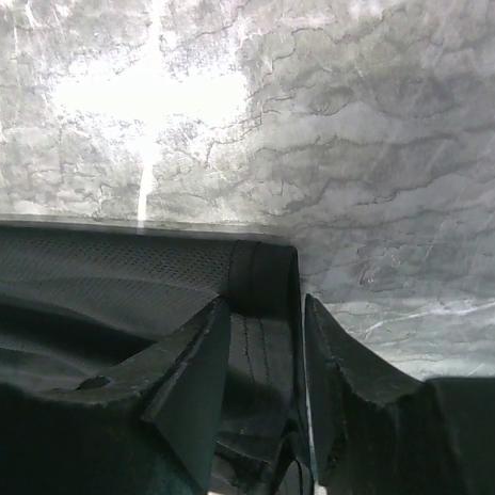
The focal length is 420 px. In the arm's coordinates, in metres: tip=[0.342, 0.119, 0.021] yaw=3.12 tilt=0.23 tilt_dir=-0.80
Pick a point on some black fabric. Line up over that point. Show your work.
Black fabric: pixel (29, 298)
Spot straight below the gripper: (265, 305)
Offset right in the picture ≈ -0.100 m
Offset up in the picture ≈ -0.015 m
Picture right, in the arm's axes = (cos(yaw), sin(yaw)) = (cos(3.12), sin(3.12)) = (-1.000, 0.022)
Picture up, in the arm's axes = (-sin(yaw), cos(yaw)) = (-0.022, -1.000)
Move = offset right * picture right + offset up * picture up = -0.100 * (-1.000, 0.022) + (-0.015) * (-0.022, -1.000) = (0.100, 0.013) m
Target = tip + move = (0.342, 0.119) + (0.100, 0.013) = (0.442, 0.132) m
Length of the move = sqrt(0.100^2 + 0.013^2) = 0.101 m
Lined up to begin with (within 0.02 m)? 0.101 >= 0.02, so no
